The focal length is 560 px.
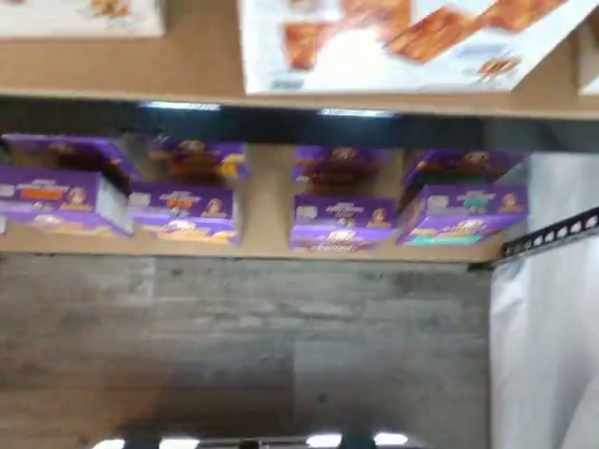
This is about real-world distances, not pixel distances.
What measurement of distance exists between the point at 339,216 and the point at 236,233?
174 millimetres

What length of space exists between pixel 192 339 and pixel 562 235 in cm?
62.6

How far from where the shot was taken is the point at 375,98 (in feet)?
0.992

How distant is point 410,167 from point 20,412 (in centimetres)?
78.2

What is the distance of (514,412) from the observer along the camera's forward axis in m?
0.939

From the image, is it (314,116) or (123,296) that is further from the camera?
(123,296)

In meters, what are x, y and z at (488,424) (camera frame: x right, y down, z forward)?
(0.317, 0.332, 0.997)

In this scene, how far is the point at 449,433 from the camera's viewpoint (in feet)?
3.255

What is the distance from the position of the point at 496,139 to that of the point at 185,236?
2.017 ft

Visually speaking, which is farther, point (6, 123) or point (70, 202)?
point (70, 202)

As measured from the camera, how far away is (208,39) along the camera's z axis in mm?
304

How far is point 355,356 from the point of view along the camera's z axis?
100.8 cm

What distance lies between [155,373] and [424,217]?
1.791ft

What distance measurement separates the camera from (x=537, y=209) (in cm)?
101.1

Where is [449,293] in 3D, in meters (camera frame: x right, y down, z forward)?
(0.260, 0.107, 1.035)

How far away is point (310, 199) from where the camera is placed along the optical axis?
2.501ft

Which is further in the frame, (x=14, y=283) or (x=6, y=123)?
(x=14, y=283)

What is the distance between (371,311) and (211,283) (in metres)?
0.294

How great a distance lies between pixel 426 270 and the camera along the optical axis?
103.9 cm

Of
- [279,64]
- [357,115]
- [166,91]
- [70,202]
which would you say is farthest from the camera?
[70,202]

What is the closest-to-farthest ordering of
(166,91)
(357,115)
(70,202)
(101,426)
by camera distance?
1. (166,91)
2. (357,115)
3. (70,202)
4. (101,426)

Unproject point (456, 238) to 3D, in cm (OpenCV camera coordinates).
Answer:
(23.9, 0.7, 90.7)

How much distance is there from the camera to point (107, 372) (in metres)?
0.990
